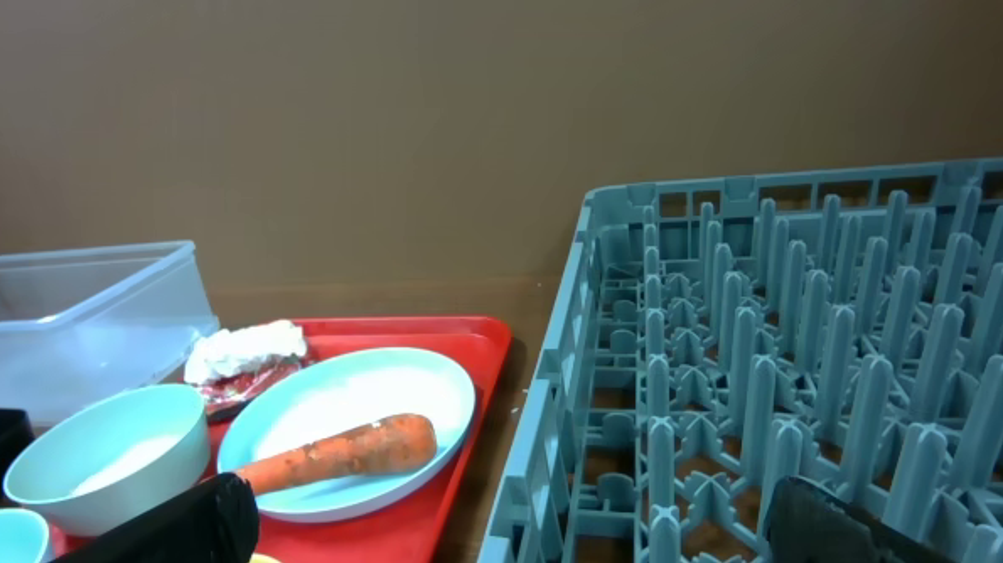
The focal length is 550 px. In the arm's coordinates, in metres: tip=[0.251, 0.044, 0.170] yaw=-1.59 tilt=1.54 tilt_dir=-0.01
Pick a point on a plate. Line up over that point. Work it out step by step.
Plate: pixel (354, 405)
Spot straight below the gripper: below the image
Offset right in the image ≈ -0.151 m
Offset up in the image ≈ 0.286 m
Image right, in the arm's axes = (cos(yaw), sin(yaw)) = (cos(-1.59), sin(-1.59)) = (-0.019, -1.000)
Image up, in the arm's axes = (-sin(yaw), cos(yaw)) = (1.000, -0.019)
Move = offset right × image right + offset up × image up = -0.151 × (-0.019, -1.000) + 0.286 × (1.000, -0.019) = (0.289, 0.146) m
Target = tip + move = (0.251, 0.044) + (0.289, 0.146) = (0.540, 0.190) m
Length of the move = √(0.289² + 0.146²) = 0.324 m
Already lined up (within 0.02 m)? 0.324 ≥ 0.02, so no
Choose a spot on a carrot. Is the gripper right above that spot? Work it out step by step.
Carrot: pixel (339, 455)
Spot straight below the gripper: below the image
Offset right in the image ≈ -0.126 m
Offset up in the image ≈ 0.189 m
Image right, in the arm's axes = (cos(yaw), sin(yaw)) = (cos(-1.59), sin(-1.59)) = (-0.019, -1.000)
Image up, in the arm's axes = (-sin(yaw), cos(yaw)) = (1.000, -0.019)
Move = offset right × image right + offset up × image up = -0.126 × (-0.019, -1.000) + 0.189 × (1.000, -0.019) = (0.191, 0.122) m
Target = tip + move = (0.251, 0.044) + (0.191, 0.122) = (0.442, 0.166) m
Length of the move = √(0.191² + 0.122²) = 0.227 m
Lined up (within 0.02 m)? 0.227 ≥ 0.02, so no
